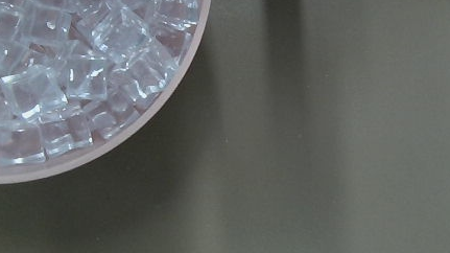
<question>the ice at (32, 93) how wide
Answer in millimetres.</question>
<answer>About 27 mm</answer>
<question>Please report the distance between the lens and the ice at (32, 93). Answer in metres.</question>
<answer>About 0.257 m</answer>
